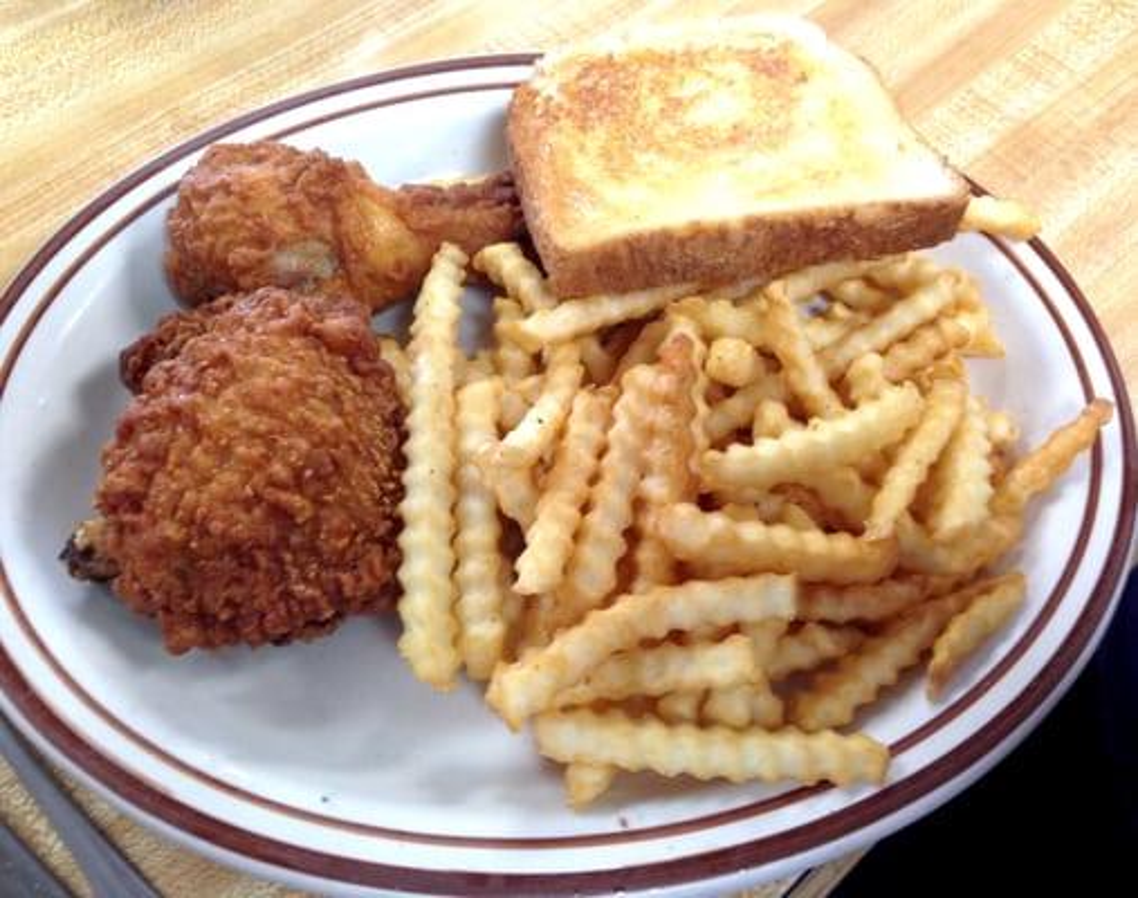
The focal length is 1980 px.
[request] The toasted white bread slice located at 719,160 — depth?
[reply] about 52.9 cm
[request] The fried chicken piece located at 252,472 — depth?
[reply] about 44.9 cm
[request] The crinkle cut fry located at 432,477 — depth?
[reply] about 45.7 cm
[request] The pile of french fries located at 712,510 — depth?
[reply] about 46.4 cm
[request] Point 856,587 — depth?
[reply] about 44.7 cm
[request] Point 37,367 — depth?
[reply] about 50.1 cm
